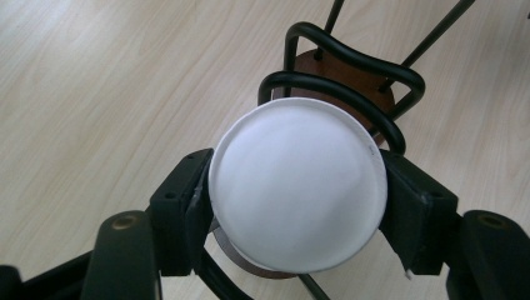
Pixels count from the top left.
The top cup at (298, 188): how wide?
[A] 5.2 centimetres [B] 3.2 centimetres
[A]
